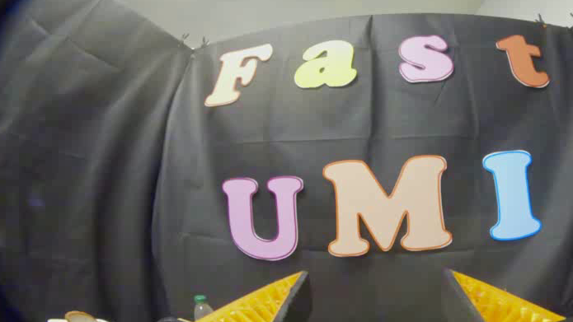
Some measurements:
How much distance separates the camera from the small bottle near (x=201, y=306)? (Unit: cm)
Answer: ~58.5 centimeters
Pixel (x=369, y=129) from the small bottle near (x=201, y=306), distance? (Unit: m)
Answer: ~0.754 meters
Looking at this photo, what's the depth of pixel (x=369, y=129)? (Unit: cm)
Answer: ~78.2 centimeters
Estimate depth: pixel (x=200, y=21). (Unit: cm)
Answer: ~201.8 centimeters
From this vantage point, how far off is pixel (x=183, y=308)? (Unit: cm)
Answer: ~85.0 centimeters
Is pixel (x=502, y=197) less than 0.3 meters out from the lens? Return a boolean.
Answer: false
